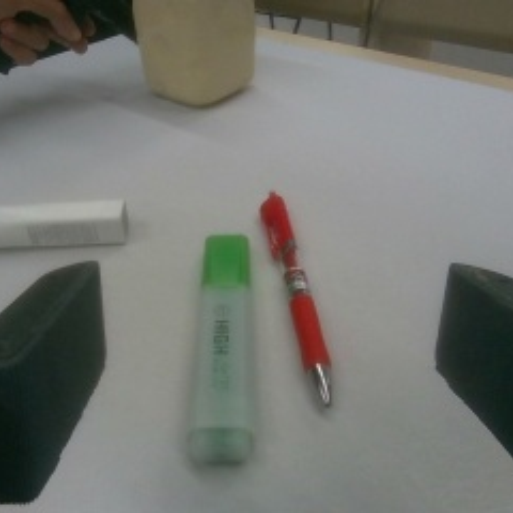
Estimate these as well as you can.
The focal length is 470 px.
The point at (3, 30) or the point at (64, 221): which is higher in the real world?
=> point at (3, 30)
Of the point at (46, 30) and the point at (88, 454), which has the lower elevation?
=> point at (88, 454)
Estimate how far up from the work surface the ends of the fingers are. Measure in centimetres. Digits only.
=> 8.8
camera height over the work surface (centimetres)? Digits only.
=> 16.7
